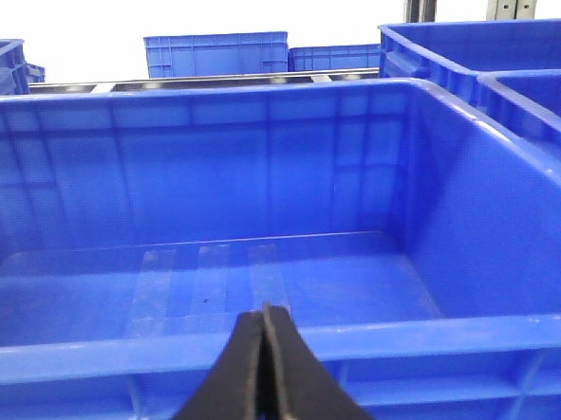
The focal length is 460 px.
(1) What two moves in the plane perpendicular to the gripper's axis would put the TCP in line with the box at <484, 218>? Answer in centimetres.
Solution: Right: 15.2 centimetres, then down: 4.0 centimetres.
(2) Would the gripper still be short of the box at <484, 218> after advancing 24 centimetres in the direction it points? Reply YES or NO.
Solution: NO.
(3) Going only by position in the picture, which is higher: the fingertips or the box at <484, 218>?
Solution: The box at <484, 218>.
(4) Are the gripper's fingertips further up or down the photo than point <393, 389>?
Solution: Up.
